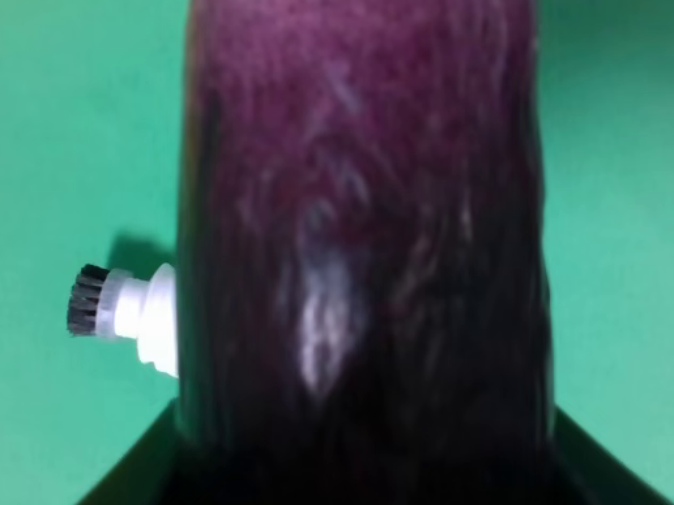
1. Depth to the surface at (672,158), please. Measure in cm.
~29.0 centimetres
2. Between the surface at (564,3) and the surface at (648,133), what's the distance in cm?
~5.5 centimetres
3. Tell me how far it is between the surface at (672,158) and the surface at (597,252). Measure in cm.
~4.2 centimetres
4. Based on this photo, what's the distance between the surface at (589,28) and the surface at (549,112) in cm?
~3.2 centimetres
5. How far does the surface at (549,112) lie from the point of view of this shot in cm?
~29.0 centimetres
6. distance from camera to the surface at (589,28) in cm?
~28.7 centimetres
7. What distance is the surface at (564,3) from the camera at in cm?
~28.7 centimetres
8. From this vantage point, how far off is the surface at (597,252) in cm?
~29.4 centimetres
